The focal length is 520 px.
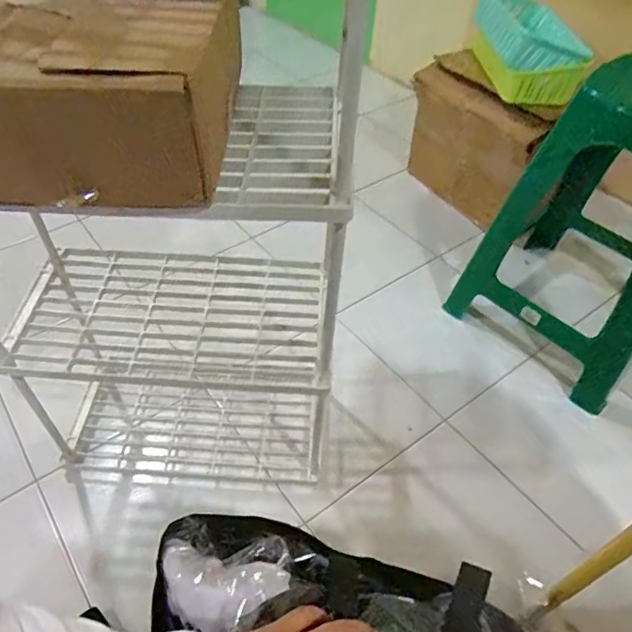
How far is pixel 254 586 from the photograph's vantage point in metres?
0.428

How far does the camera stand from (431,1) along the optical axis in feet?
5.689

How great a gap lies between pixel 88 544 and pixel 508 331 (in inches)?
32.90

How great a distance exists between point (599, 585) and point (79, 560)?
0.664 metres

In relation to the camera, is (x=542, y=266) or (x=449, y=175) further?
(x=449, y=175)

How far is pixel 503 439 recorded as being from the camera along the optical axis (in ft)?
2.877

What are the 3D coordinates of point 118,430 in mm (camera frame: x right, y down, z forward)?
(-331, 191, 855)

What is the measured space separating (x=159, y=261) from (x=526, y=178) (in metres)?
0.607

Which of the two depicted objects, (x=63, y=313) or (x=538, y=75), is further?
(x=538, y=75)

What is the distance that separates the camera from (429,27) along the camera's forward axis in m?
1.765

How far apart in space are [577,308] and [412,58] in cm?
118.3

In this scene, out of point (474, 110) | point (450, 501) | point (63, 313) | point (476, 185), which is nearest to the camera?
point (63, 313)

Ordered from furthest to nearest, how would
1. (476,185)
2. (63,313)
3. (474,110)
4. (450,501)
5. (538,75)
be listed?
(476,185)
(474,110)
(538,75)
(450,501)
(63,313)

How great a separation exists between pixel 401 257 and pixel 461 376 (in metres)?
0.447

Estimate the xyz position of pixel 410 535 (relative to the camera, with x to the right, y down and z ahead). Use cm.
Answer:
(13.7, 32.0, 76.4)

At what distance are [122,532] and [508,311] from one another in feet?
2.575

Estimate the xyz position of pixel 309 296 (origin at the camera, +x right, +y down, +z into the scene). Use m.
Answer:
(-0.009, -0.026, 0.707)

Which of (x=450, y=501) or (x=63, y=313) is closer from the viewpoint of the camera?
(x=63, y=313)

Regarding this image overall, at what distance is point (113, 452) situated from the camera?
0.826 m

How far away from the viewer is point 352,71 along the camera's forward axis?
0.363m

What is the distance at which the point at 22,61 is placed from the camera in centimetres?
34.7

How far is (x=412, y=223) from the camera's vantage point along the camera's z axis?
4.323ft

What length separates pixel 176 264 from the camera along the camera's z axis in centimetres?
74.1
